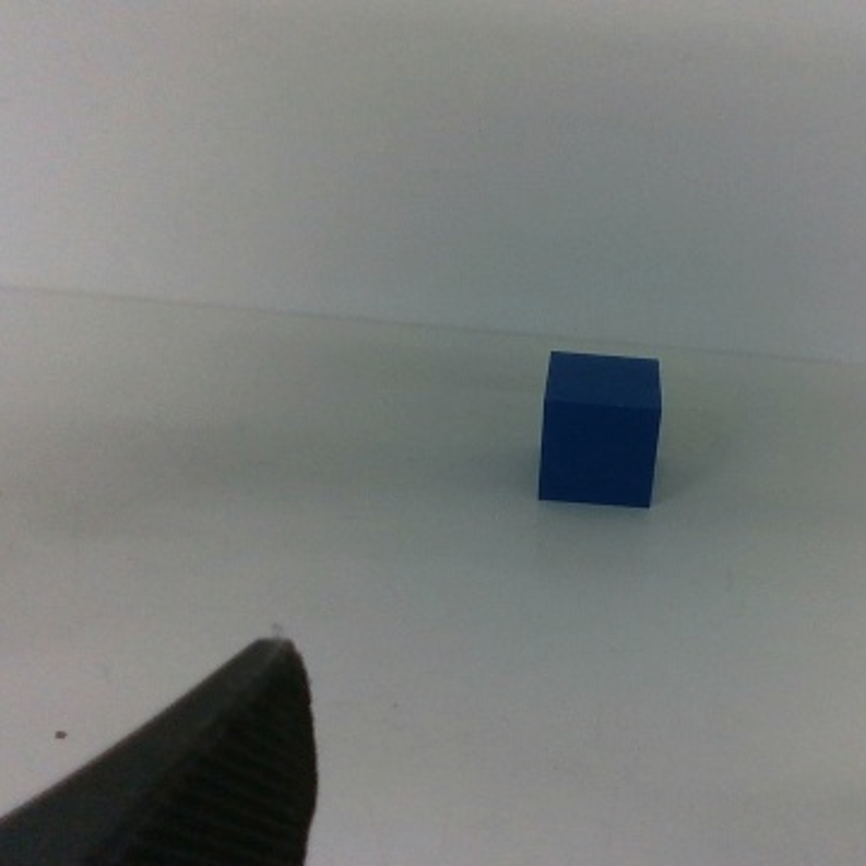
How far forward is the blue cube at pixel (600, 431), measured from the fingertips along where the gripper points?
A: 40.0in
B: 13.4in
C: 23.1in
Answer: B: 13.4in
